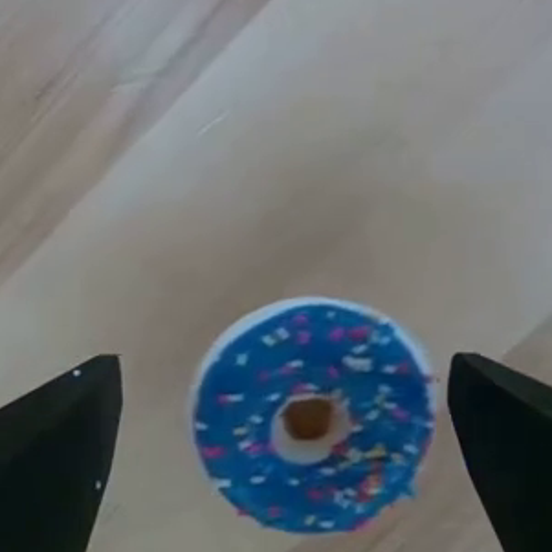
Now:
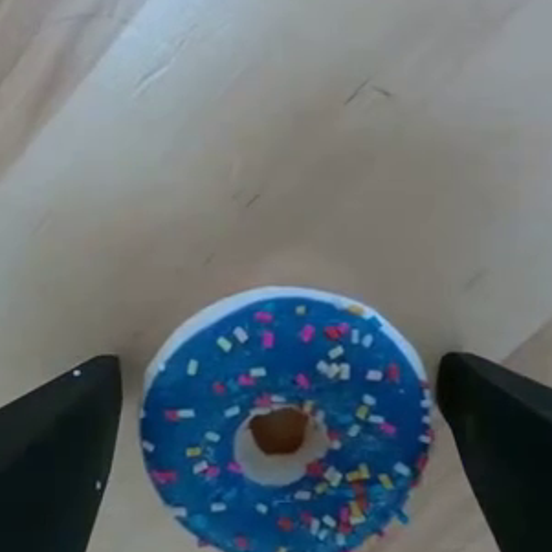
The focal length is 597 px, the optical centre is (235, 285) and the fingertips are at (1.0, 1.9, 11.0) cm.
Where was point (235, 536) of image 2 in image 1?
[269, 506]
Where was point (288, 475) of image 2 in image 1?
[315, 456]
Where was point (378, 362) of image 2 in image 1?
[393, 358]
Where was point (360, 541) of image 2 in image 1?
[376, 511]
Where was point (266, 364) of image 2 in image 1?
[303, 357]
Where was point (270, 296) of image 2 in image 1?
[305, 303]
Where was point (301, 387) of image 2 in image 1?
[331, 377]
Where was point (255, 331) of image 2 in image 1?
[295, 330]
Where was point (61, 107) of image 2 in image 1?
[133, 145]
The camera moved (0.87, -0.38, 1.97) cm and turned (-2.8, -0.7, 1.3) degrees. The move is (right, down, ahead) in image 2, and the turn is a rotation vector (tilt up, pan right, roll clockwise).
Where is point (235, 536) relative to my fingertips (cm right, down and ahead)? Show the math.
In image 1: (269, 506)
Lens distortion: small
With the camera's turn undone = (269, 506) rotated by (2.8, 0.7, -1.3) degrees = (280, 473)
Disparity in y = 473 - 536 = -63 px
Pixels from centre = 473 - 285 = 188 px
Depth = (focal length * move down - pixels from centre * move ahead) / disparity = (597 * (-0.38) - 188 * 1.97) / (-63) = (-226.86 - 370.36) / (-63) = -597.22 / (-63) = 9.5 cm
Right of the camera = (x - centre x) * depth / focal length = (235 - 235) * 9.5 / 597 = 0.0 cm
Down from the camera = (y - centre y) * depth / focal length = (536 - 285) * 9.5 / 597 = 4.0 cm
Offset = (right, down, depth) - fingertips = (0.0, 4.0, 9.5) - (1.0, 1.9, 11.0) = (-1.0, 2.1, -1.5) cm
Would the fingertips close on that exact spot? maybe
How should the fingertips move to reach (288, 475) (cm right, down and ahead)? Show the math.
In image 1: (315, 456)
Lens distortion: small
With the camera's turn undone = (315, 456) rotated by (2.8, 0.7, -1.3) degrees = (325, 423)
Disparity in y = 423 - 475 = -52 px
Pixels from centre = 423 - 285 = 138 px
Depth = (focal length * move down - pixels from centre * move ahead) / disparity = (597 * (-0.38) - 138 * 1.97) / (-52) = (-226.86 - 271.86) / (-52) = -498.72 / (-52) = 9.6 cm
Right of the camera = (x - centre x) * depth / focal length = (288 - 235) * 9.6 / 597 = 0.9 cm
Down from the camera = (y - centre y) * depth / focal length = (475 - 285) * 9.6 / 597 = 3.1 cm
Offset = (right, down, depth) - fingertips = (0.9, 3.1, 9.6) - (1.0, 1.9, 11.0) = (-0.1, 1.2, -1.4) cm
Would the fingertips close on that exact spot? yes
